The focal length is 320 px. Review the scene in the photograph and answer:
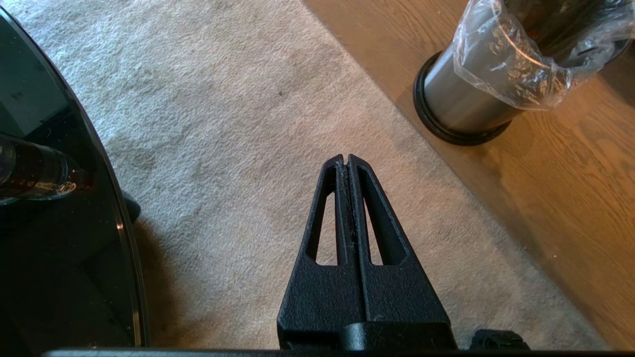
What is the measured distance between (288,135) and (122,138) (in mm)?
364

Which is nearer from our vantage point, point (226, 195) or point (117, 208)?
point (117, 208)

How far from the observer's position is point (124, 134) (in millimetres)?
710

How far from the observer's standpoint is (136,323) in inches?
9.55

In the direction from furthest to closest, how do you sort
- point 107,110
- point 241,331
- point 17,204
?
1. point 107,110
2. point 241,331
3. point 17,204

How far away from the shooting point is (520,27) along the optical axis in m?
0.425

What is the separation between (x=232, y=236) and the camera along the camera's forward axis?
67.7cm

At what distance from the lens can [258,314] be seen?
2.140 feet

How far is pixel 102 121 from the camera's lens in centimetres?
71.5

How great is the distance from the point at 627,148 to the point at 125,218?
97.8 centimetres

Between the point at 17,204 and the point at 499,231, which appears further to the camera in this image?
the point at 499,231

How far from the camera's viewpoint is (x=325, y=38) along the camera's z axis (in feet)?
2.489

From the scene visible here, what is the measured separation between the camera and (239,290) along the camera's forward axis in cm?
65.9

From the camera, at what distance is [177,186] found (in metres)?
0.692

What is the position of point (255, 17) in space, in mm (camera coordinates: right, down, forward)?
(-144, -400, 763)

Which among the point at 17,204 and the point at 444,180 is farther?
the point at 444,180

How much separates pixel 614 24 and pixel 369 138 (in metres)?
0.420

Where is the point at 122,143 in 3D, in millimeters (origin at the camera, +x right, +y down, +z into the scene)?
(-424, -94, 707)

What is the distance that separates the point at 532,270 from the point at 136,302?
73.6 centimetres

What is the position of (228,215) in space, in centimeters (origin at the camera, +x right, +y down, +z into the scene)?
(-18.5, 6.3, 68.3)

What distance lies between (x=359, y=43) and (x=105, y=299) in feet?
2.363

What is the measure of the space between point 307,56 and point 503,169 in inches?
20.04

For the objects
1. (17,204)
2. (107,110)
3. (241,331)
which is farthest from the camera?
(107,110)
